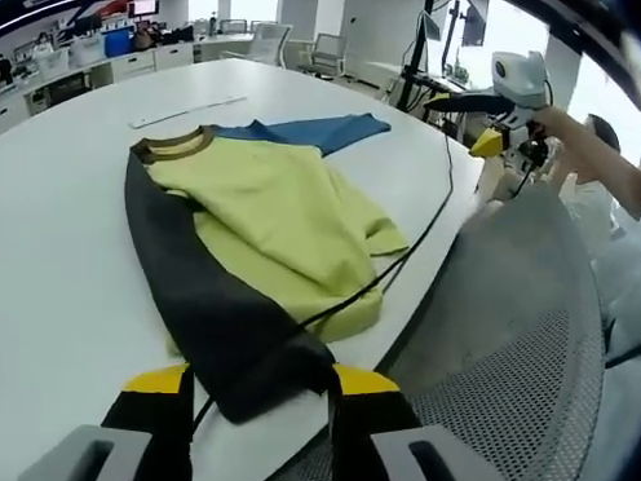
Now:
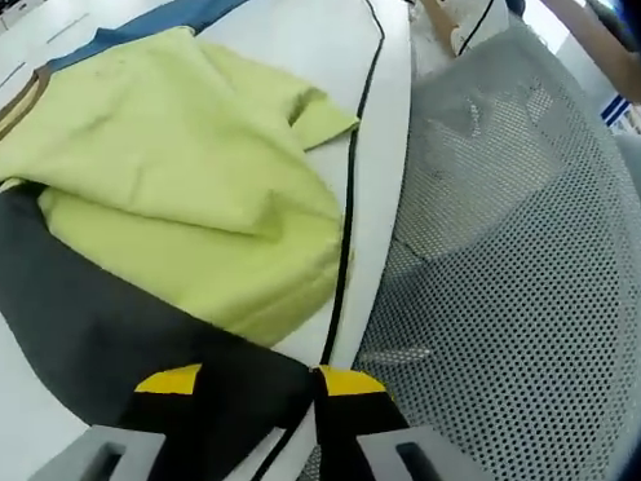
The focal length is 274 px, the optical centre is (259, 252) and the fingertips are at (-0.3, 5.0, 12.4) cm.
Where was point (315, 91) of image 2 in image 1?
[389, 222]
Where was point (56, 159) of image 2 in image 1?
[216, 197]
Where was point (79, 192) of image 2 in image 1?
[228, 223]
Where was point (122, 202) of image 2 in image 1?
[254, 242]
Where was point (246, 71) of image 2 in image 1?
[349, 195]
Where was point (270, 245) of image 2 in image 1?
[333, 296]
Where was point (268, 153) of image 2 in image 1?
[350, 247]
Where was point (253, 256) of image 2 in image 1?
[322, 298]
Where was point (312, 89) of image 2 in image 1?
[387, 220]
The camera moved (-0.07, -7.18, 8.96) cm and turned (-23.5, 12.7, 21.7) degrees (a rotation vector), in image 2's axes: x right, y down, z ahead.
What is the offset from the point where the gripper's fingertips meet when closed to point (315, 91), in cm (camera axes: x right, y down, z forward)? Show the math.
Match in image 1: (389, 222)
Lens distortion: too large to triangulate
Depth by eye ≈ 19.4 cm
Right of the camera ≈ 4.6 cm
Down from the camera ≈ -13.2 cm
Offset = (right, down, depth) - fingertips = (4.6, -13.2, 19.4) - (-0.3, 5.0, 12.4) = (4.9, -18.2, 7.0) cm
Between the fingers? no
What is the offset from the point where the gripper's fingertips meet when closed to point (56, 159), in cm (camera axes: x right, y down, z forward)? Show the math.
Match in image 1: (216, 197)
Lens distortion: too large to triangulate
Depth by eye ≈ 14.7 cm
Right of the camera ≈ -14.6 cm
Down from the camera ≈ -6.6 cm
Offset = (right, down, depth) - fingertips = (-14.6, -6.6, 14.7) - (-0.3, 5.0, 12.4) = (-14.3, -11.6, 2.3) cm
Between the fingers? no
